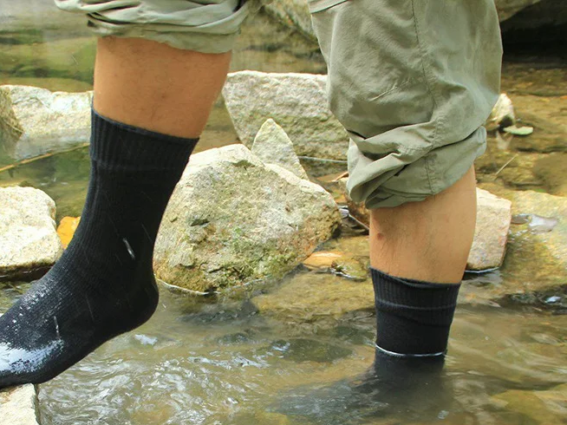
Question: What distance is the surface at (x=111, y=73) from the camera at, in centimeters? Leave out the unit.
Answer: 132

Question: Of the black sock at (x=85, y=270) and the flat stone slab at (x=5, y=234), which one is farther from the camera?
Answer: flat stone slab

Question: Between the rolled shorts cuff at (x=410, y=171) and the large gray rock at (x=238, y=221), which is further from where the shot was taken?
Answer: large gray rock

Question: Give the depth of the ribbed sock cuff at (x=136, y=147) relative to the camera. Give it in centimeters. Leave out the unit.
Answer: 135

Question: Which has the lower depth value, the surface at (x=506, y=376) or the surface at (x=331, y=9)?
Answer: surface at (x=331, y=9)

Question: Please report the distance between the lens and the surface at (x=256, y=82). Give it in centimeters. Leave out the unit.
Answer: 289

